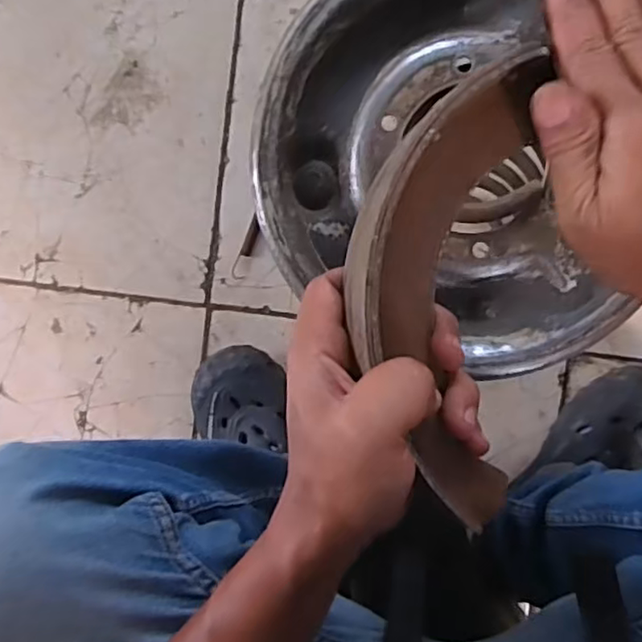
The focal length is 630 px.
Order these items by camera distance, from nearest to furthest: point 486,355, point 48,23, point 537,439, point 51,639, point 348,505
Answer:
point 348,505, point 51,639, point 486,355, point 537,439, point 48,23

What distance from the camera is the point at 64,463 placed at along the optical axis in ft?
1.150

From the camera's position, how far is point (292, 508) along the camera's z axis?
10.56 inches

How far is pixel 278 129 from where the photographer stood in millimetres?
406

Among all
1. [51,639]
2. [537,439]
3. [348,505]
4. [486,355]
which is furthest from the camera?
[537,439]

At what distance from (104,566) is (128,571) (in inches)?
0.54

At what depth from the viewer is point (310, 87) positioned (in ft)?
1.352

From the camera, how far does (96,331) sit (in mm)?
745

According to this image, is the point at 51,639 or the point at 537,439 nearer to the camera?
the point at 51,639

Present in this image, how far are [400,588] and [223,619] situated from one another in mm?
196

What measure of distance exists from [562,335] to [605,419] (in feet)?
0.914

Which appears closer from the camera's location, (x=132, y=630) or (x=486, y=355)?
(x=132, y=630)

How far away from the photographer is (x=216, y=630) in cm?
27.4

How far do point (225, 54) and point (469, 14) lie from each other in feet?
1.244

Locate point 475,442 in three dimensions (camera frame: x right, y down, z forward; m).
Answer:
(0.068, 0.054, 0.273)

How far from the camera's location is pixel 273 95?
402 millimetres

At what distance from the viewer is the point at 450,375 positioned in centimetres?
28.1

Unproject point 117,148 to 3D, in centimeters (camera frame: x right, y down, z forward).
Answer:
(-23.3, -19.6, 74.6)

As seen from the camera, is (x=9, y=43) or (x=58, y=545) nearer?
(x=58, y=545)

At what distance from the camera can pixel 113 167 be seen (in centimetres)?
74.7

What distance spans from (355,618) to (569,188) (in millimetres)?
328

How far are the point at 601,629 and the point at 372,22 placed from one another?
0.391 m

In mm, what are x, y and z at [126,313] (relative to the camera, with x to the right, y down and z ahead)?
(-225, -7, 739)
